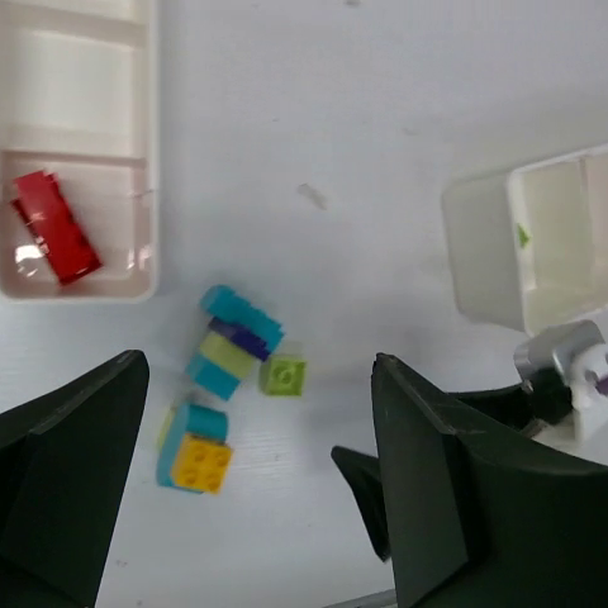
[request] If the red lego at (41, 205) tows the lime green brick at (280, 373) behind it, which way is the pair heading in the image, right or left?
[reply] left
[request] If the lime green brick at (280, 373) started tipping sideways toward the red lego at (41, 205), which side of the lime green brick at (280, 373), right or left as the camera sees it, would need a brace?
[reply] left
